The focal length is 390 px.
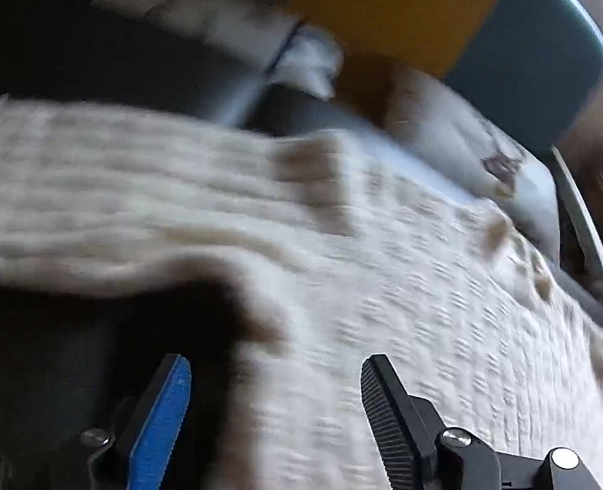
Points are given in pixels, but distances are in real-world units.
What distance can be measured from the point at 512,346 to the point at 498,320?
0.025m

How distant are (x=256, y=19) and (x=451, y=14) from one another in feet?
1.411

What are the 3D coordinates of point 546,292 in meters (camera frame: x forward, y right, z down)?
(0.342, 0.256, 0.047)

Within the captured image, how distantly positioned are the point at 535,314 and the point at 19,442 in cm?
39.8

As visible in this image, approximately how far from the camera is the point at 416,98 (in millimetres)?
687

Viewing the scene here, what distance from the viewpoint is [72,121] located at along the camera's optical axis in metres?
0.188

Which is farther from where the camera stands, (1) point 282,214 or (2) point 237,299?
(1) point 282,214

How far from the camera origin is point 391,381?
0.322 feet

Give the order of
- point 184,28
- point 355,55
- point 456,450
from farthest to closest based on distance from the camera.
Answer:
point 355,55 > point 184,28 > point 456,450

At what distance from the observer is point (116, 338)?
0.546 feet

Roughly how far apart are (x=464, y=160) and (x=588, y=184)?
842mm

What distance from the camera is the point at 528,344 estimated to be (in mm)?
284

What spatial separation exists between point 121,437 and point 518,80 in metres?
0.982

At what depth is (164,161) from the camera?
0.200 metres

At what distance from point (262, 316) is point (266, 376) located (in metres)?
0.026

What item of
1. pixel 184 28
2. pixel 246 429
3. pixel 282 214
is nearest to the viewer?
pixel 246 429

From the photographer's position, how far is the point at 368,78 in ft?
2.636

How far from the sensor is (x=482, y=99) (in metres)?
0.796

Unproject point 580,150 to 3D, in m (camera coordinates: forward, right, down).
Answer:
(1.073, 0.990, -0.338)

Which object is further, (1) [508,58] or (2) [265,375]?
(1) [508,58]

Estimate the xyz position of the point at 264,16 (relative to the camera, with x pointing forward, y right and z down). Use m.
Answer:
(0.597, -0.059, -0.407)

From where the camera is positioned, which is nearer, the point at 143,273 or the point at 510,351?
the point at 143,273

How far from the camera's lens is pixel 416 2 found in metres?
0.678
